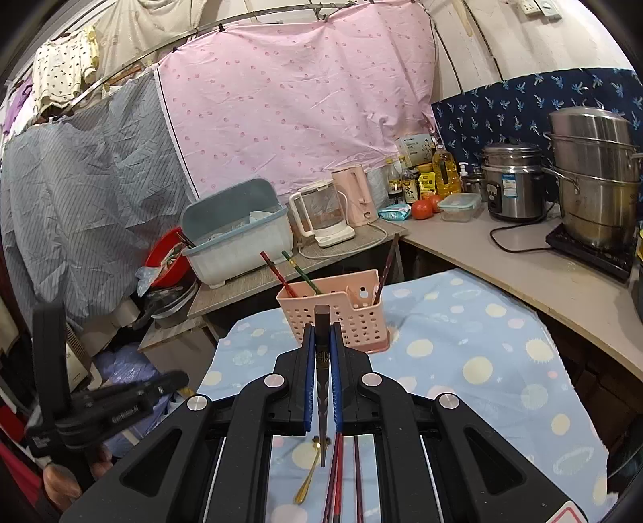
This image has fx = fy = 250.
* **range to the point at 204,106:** 32 inches
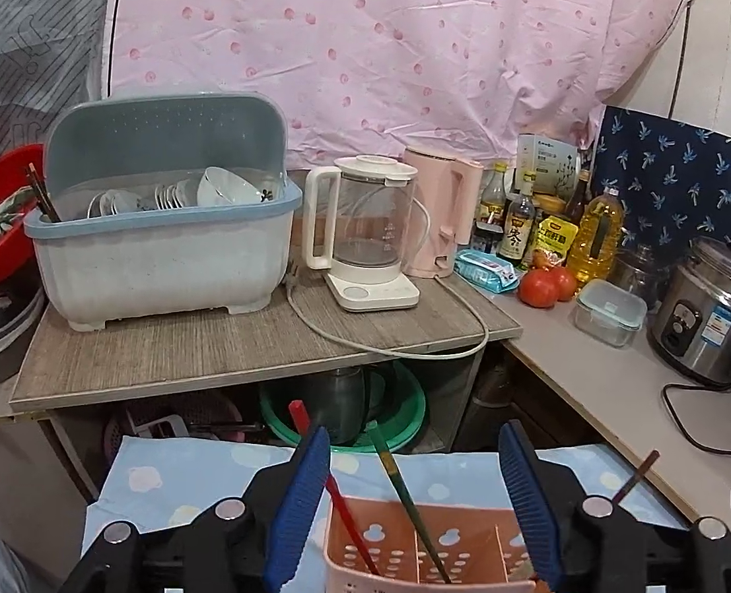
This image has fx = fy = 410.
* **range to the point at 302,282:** 28 inches
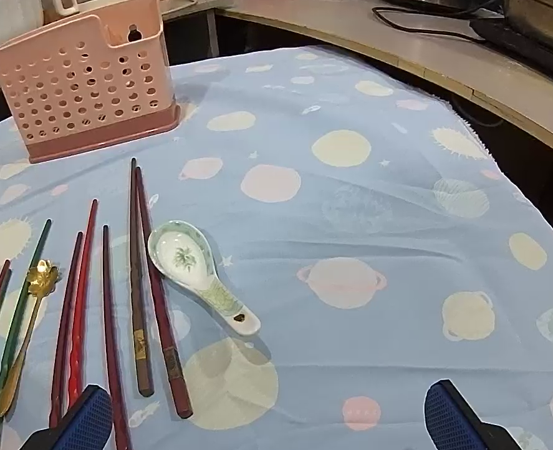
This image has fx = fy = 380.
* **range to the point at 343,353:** 8 inches
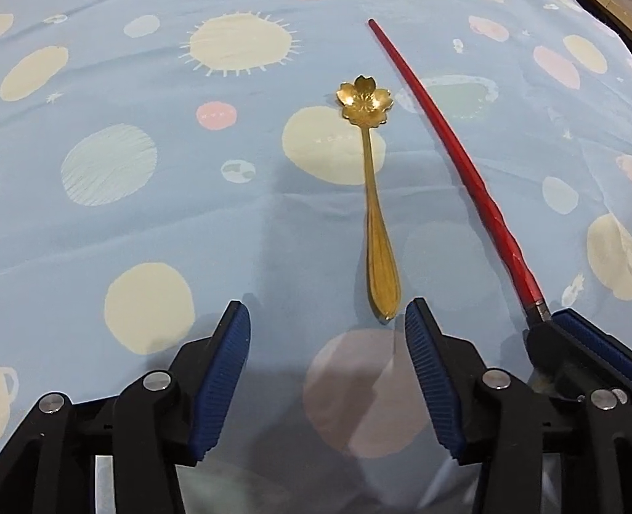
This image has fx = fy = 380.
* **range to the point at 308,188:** 6 inches
